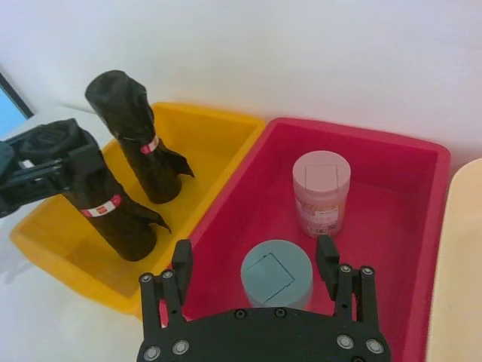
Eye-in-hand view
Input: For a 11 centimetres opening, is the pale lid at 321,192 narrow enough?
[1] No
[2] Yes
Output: [2]
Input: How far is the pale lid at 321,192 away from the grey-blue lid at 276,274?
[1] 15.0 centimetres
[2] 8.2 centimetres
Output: [2]
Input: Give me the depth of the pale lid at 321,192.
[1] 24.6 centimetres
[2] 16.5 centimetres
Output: [1]
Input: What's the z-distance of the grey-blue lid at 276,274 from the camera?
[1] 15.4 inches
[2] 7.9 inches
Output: [2]
